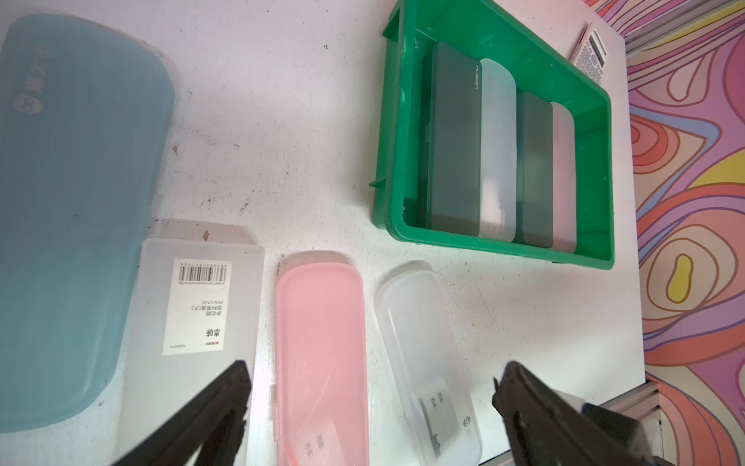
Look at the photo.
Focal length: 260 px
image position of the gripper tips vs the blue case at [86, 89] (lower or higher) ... lower
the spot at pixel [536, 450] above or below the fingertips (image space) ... below
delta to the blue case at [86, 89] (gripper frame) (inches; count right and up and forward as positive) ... (-7, +3, +4)
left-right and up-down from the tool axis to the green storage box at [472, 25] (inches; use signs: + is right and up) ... (+4, +6)
